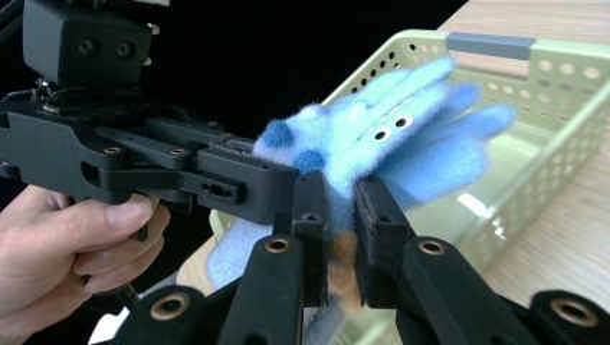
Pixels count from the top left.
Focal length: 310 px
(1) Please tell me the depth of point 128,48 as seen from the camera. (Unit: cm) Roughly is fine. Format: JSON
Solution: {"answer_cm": 16}
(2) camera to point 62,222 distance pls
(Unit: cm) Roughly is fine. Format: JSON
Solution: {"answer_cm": 13}
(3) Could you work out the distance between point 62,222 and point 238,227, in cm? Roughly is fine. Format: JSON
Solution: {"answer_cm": 7}
